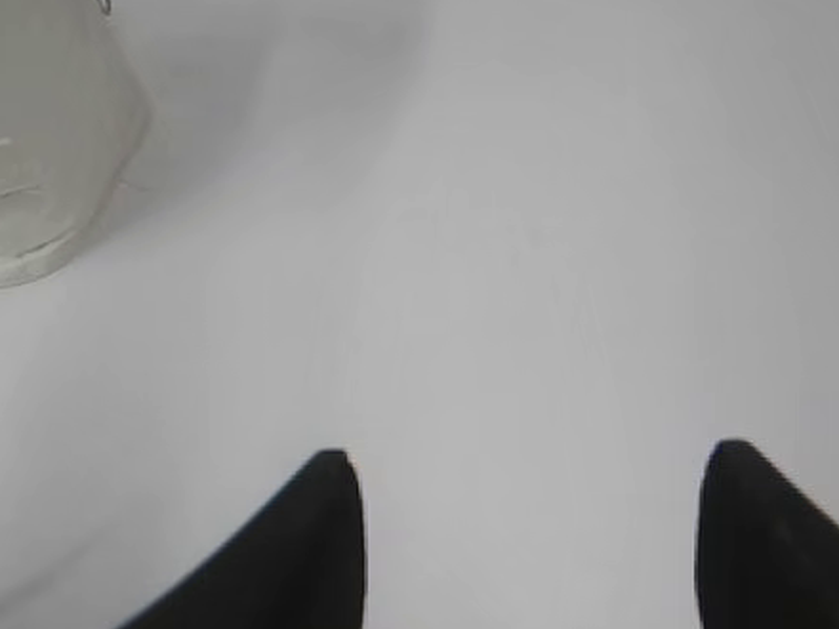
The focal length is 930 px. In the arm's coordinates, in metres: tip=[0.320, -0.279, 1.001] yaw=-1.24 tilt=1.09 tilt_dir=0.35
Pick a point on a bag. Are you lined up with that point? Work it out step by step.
Bag: pixel (16, 117)
Where the gripper would land, going straight down: below the picture
Error right in the picture ≈ -0.189 m
Error up in the picture ≈ 0.222 m
Picture right, in the arm's axes = (cos(yaw), sin(yaw)) = (cos(-1.24), sin(-1.24)) = (0.325, -0.946)
Picture up, in the arm's axes = (-sin(yaw), cos(yaw)) = (0.946, 0.325)
Move = error right * picture right + error up * picture up = -0.189 * (0.325, -0.946) + 0.222 * (0.946, 0.325) = (0.149, 0.251) m
Target = tip + move = (0.320, -0.279) + (0.149, 0.251) = (0.469, -0.028) m
Length of the move = sqrt(0.149^2 + 0.251^2) = 0.292 m
Lined up (within 0.02 m)? 0.292 >= 0.02, so no
